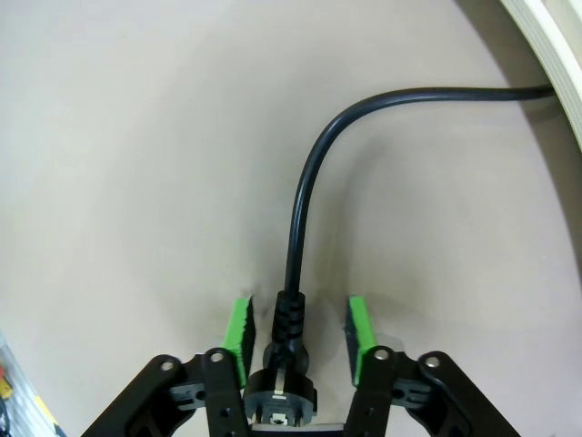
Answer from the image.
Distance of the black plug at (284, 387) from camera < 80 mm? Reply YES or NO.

NO

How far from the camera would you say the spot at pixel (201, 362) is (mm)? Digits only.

100

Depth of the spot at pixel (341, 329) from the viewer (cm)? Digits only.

16.5

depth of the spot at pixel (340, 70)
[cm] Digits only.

15.2

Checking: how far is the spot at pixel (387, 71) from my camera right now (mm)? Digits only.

149

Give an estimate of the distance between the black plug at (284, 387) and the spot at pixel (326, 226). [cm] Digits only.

7.8

